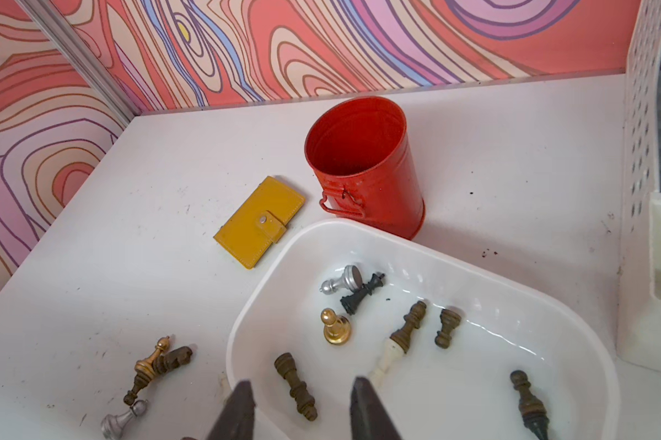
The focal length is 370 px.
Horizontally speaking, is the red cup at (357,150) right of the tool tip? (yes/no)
yes
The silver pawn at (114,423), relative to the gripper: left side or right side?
left
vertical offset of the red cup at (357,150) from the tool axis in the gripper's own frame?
5.7 centimetres down
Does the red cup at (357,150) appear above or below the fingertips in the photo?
above
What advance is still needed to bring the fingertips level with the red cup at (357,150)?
31.1 centimetres
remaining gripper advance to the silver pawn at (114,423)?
16.7 centimetres
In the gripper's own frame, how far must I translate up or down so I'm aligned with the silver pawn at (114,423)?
27.2 centimetres down
